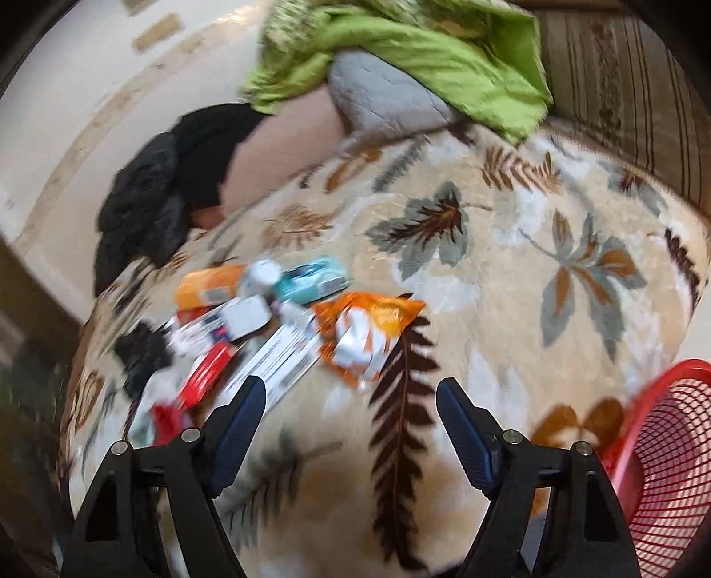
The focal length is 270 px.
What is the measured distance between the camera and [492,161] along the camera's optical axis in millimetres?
332

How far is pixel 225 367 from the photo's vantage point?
0.26 m

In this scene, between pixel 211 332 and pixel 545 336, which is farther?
pixel 211 332

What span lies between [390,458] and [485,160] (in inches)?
16.75

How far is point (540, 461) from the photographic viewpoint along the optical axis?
5.6 centimetres

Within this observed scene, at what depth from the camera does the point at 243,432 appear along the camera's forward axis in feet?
0.29

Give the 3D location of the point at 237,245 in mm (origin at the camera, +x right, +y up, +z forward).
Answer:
(-203, 111, 453)

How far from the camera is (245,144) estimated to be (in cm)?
55.4

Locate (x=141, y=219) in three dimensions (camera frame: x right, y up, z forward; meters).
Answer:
(-0.531, 0.223, 0.518)

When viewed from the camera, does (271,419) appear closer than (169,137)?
Yes

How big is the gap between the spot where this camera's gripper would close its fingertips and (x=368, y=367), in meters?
0.06

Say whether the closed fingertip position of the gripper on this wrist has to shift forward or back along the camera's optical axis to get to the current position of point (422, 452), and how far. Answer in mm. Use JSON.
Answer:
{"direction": "forward", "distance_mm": 32}

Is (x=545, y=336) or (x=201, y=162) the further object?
(x=201, y=162)

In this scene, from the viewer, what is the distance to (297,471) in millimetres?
180

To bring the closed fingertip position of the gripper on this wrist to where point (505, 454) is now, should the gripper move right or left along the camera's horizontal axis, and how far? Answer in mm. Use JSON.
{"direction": "right", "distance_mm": 46}

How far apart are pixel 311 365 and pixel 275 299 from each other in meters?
0.09

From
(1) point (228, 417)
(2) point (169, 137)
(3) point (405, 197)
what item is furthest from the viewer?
(2) point (169, 137)

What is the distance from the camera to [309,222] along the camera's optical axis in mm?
407

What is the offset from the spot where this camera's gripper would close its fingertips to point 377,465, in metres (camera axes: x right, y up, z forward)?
(0.017, -0.073, 0.037)

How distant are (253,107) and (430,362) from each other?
73.0 cm

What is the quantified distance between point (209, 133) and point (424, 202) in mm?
615

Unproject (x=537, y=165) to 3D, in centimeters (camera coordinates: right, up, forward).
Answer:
(27.9, 21.1, 29.4)

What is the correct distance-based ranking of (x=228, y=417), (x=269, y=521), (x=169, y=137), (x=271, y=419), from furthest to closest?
(x=169, y=137)
(x=271, y=419)
(x=269, y=521)
(x=228, y=417)

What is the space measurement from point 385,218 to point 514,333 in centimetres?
20.9

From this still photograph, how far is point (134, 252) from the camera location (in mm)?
567

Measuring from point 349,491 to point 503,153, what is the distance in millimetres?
459

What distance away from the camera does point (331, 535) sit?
0.14 metres
